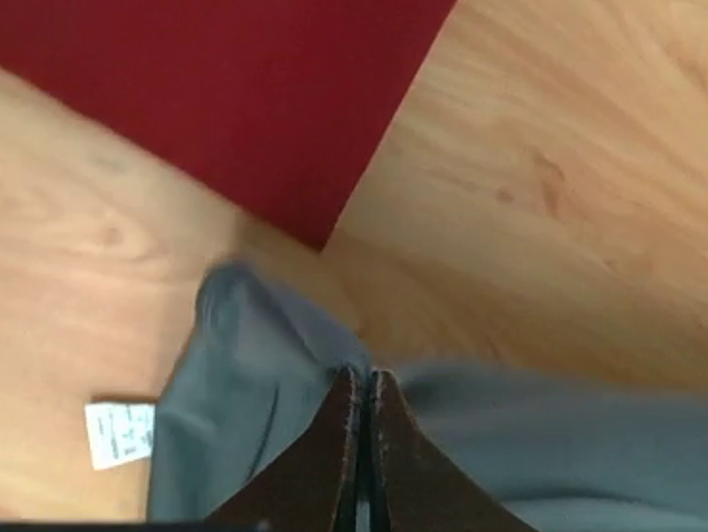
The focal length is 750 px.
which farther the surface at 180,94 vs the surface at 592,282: the surface at 592,282
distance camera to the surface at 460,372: 31cm
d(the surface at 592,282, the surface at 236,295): 15cm
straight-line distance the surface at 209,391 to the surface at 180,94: 11cm
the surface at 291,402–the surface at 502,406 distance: 9cm
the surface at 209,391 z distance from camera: 29cm
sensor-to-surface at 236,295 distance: 29cm
